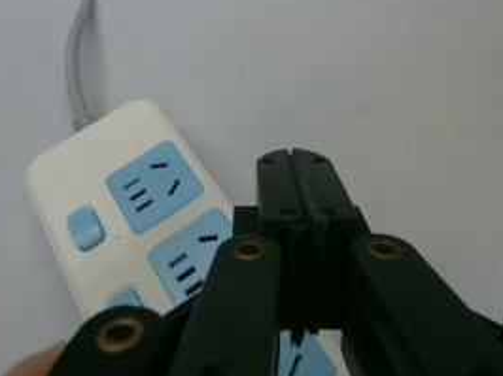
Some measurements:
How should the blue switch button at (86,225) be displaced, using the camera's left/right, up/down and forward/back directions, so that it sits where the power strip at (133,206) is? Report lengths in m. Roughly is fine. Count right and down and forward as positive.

0.02, -0.01, 0.00

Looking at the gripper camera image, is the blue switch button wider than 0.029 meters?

no

